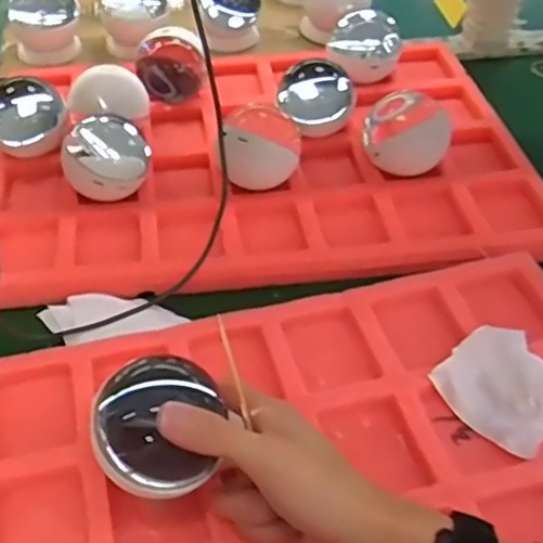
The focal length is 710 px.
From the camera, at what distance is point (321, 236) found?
60.4 centimetres

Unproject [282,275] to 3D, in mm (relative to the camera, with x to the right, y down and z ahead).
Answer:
(8, 3, 587)

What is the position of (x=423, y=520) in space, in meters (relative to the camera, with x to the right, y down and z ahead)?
(0.073, 0.121, 0.362)

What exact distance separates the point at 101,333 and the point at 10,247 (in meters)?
0.111

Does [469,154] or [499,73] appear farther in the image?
[499,73]

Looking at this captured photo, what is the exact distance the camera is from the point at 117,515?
1.386 ft

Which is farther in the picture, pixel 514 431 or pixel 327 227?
pixel 327 227

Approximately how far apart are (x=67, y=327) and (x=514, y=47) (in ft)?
2.026

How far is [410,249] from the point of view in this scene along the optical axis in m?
0.596

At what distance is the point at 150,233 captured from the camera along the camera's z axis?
595 millimetres

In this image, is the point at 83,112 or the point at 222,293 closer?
the point at 222,293

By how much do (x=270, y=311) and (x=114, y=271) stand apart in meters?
0.137

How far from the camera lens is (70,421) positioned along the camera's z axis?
1.507 feet

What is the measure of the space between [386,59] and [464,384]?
1.257 feet

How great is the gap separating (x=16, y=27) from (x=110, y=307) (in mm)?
394

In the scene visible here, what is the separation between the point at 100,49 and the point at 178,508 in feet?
1.877

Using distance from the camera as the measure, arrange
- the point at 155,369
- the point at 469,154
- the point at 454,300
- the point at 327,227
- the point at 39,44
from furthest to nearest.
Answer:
1. the point at 39,44
2. the point at 469,154
3. the point at 327,227
4. the point at 454,300
5. the point at 155,369

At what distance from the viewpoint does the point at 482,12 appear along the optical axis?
824 millimetres

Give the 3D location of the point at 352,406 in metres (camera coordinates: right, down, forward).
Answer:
(0.053, 0.089, 0.480)

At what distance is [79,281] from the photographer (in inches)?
22.13

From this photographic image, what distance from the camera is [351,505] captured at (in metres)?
0.358

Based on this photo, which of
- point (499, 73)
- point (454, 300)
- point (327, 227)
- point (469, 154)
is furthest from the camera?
point (499, 73)

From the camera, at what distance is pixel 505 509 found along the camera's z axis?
438 mm
